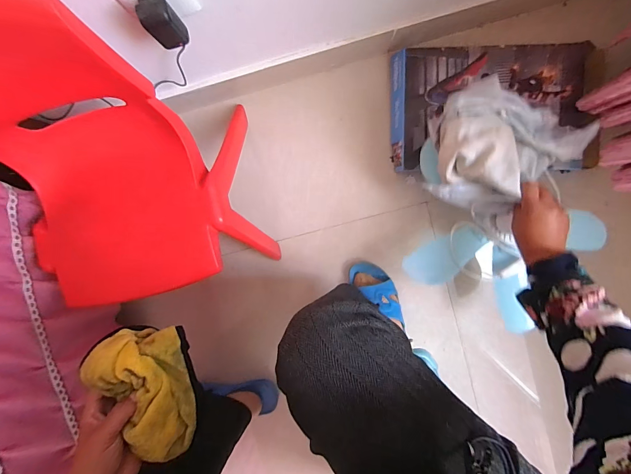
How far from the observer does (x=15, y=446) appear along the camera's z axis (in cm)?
43.4

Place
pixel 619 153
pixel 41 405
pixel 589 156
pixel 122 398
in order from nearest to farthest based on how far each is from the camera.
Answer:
pixel 122 398, pixel 41 405, pixel 619 153, pixel 589 156

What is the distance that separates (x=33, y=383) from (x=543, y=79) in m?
1.04

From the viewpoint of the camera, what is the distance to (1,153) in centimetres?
44.1

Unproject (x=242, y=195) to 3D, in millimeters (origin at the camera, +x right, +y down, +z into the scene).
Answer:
(-181, -104, 787)

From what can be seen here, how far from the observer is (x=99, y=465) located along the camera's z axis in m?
0.32

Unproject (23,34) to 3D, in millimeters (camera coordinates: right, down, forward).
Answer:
(-360, -250, 388)

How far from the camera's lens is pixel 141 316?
75.3 cm

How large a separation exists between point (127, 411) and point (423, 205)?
646 millimetres

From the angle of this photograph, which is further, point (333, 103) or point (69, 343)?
point (333, 103)

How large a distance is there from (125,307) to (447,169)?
719 mm

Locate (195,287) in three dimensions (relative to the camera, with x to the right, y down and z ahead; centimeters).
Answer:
(-31.8, 13.3, 85.1)

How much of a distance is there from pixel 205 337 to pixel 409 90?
786mm

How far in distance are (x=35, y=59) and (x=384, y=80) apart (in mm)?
614

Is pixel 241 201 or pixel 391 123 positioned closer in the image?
pixel 391 123

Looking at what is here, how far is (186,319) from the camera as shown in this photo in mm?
836

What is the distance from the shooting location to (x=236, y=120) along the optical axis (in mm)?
678

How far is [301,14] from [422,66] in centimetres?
39.4

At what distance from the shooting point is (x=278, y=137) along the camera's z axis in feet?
2.44

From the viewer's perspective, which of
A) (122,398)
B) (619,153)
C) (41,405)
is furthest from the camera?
(619,153)

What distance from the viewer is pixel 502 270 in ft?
2.00

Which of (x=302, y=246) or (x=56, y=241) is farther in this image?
(x=302, y=246)

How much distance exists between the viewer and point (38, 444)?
46.1 cm
